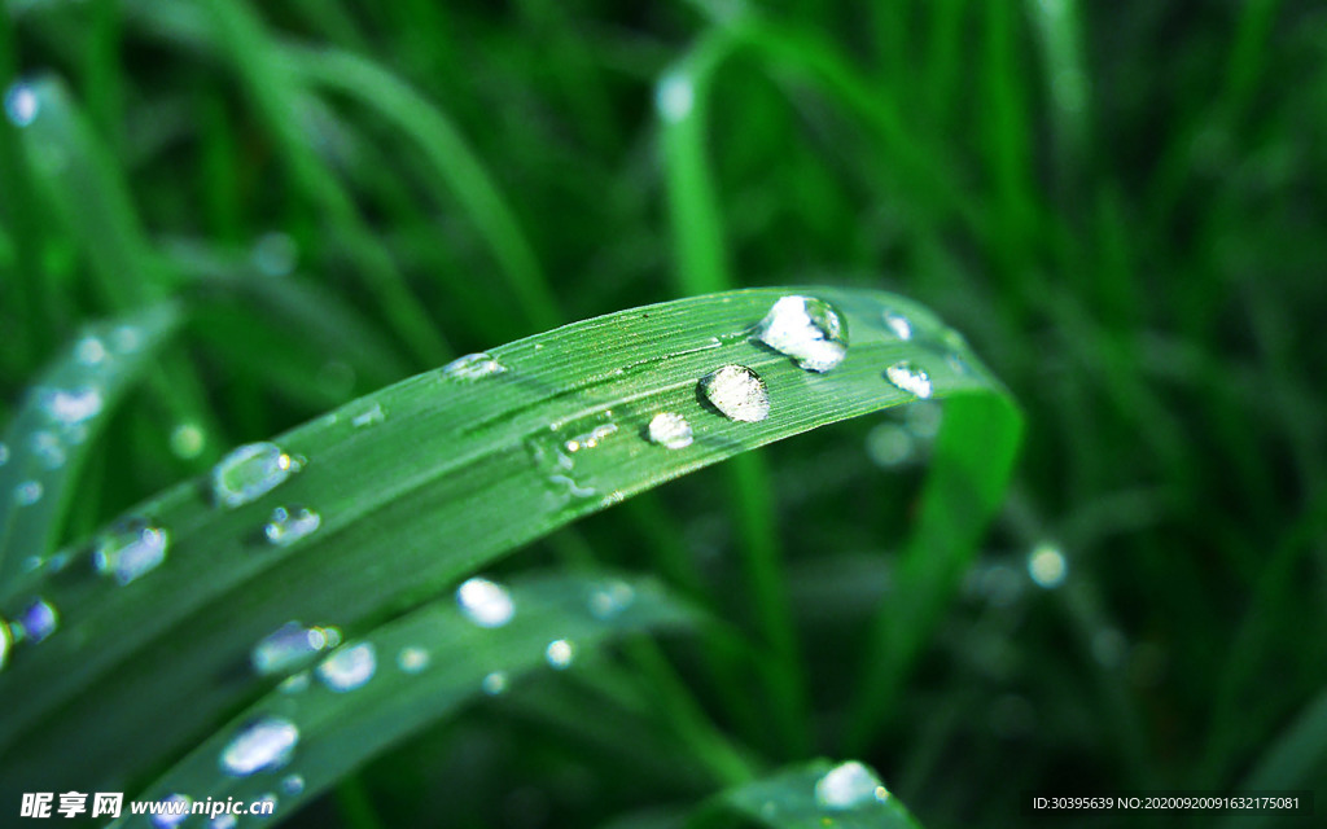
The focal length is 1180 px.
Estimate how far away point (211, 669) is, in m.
0.05
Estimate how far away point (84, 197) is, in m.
0.08
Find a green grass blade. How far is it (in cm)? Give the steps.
Position in the image: (419, 683)
Edges: (115, 823), (657, 584)
Apparent size = √((657 - 115)² + (823 - 584)²) = 592 px
Actual size ≈ 3.1 cm
Depth = focal length · actual size / apparent size = 1180 · 3.1 / 592 = 6.2 cm
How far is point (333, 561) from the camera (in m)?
0.05
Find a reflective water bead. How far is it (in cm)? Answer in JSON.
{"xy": [806, 332], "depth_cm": 5.3}
